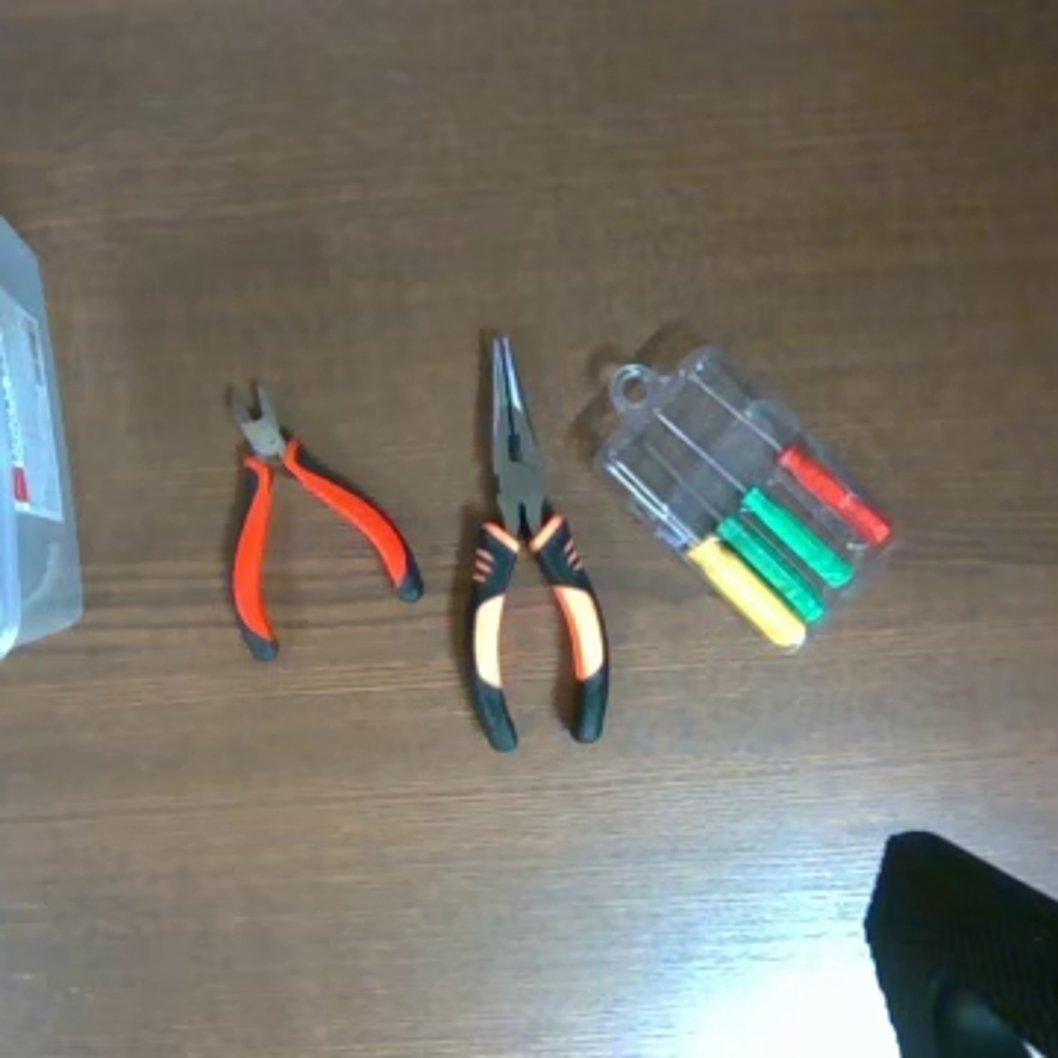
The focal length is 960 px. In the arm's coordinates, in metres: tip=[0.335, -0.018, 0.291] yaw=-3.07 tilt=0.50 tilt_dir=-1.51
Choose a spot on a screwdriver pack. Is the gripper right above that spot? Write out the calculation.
Screwdriver pack: at (747, 498)
Going straight down, the gripper lands at: (411, 665)
Offset right in the picture ~ 0.137 m
Offset up in the picture ~ 0.070 m
Picture right, in the arm's axes = (cos(yaw), sin(yaw)) = (cos(-3.07), sin(-3.07)) = (-0.997, -0.072)
Picture up, in the arm's axes = (-sin(yaw), cos(yaw)) = (0.072, -0.997)
Move = offset right * picture right + offset up * picture up = 0.137 * (-0.997, -0.072) + 0.070 * (0.072, -0.997) = (-0.132, -0.080) m
Goal = tip + move = (0.335, -0.018) + (-0.132, -0.080) = (0.203, -0.098) m
Length of the move = sqrt((-0.132)**2 + (-0.080)**2) = 0.154 m
Lined up (within 0.02 m)? 0.154 >= 0.02, so no
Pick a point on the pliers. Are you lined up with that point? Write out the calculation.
Pliers: at (277, 445)
Going straight down, the gripper lands at: (411, 665)
Offset right in the picture ~ -0.057 m
Offset up in the picture ~ 0.090 m
Picture right, in the arm's axes = (cos(yaw), sin(yaw)) = (cos(-3.07), sin(-3.07)) = (-0.997, -0.072)
Picture up, in the arm's axes = (-sin(yaw), cos(yaw)) = (0.072, -0.997)
Move = offset right * picture right + offset up * picture up = -0.057 * (-0.997, -0.072) + 0.090 * (0.072, -0.997) = (0.063, -0.086) m
Goal = tip + move = (0.335, -0.018) + (0.063, -0.086) = (0.398, -0.104) m
Length of the move = sqrt(0.063**2 + (-0.086)**2) = 0.107 m
Lined up (within 0.02 m)? 0.107 >= 0.02, so no
